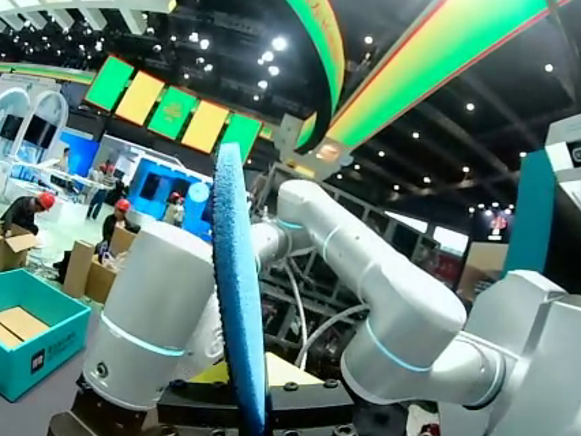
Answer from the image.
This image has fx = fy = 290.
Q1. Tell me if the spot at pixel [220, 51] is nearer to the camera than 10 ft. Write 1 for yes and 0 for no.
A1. 0

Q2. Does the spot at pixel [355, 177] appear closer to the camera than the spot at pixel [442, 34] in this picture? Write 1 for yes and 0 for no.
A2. 0

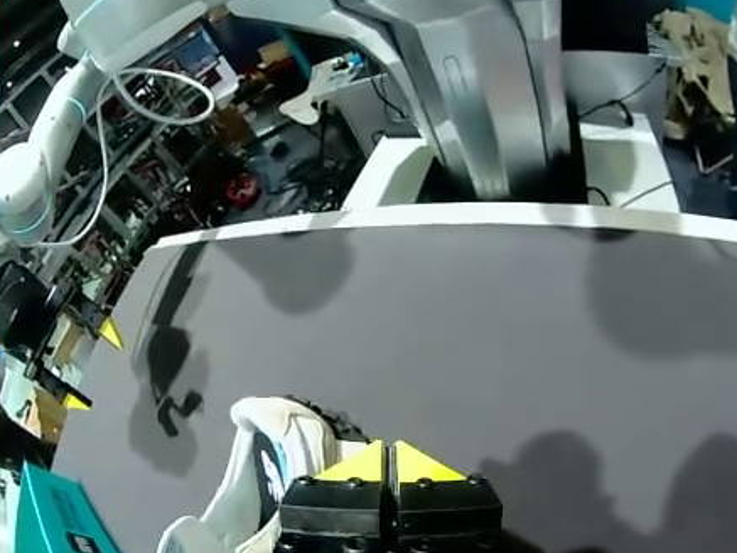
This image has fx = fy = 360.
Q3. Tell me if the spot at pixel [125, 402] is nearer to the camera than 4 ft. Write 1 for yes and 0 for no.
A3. 1

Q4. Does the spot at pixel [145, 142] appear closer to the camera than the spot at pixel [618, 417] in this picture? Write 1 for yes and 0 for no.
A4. 0

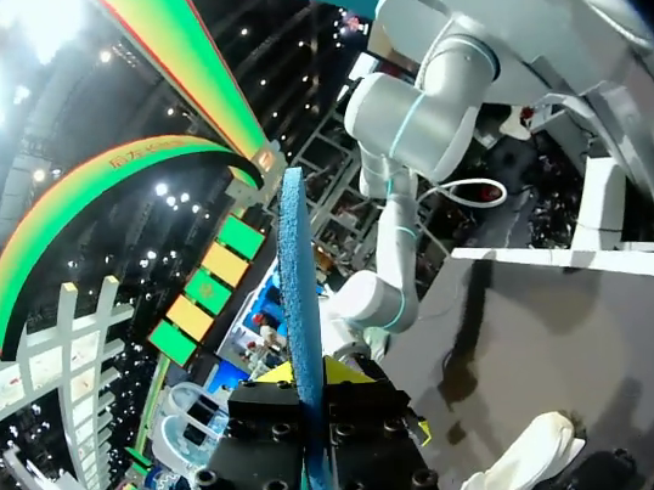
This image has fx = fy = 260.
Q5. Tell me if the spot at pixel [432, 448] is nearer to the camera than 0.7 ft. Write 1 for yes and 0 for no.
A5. 0

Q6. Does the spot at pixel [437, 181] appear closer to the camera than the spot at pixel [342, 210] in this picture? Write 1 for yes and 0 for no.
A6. 1

